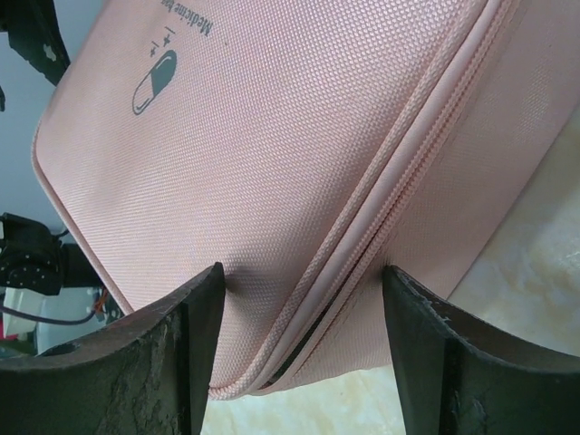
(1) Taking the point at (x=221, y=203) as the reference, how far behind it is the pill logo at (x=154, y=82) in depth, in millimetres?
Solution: about 40 millimetres
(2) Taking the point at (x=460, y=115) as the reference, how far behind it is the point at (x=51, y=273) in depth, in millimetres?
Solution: about 396 millimetres
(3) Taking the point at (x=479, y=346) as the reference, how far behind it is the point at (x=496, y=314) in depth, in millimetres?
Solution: about 104 millimetres
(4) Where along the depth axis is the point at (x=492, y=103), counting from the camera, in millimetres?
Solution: about 126 millimetres
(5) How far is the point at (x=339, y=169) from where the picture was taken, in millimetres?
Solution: about 122 millimetres
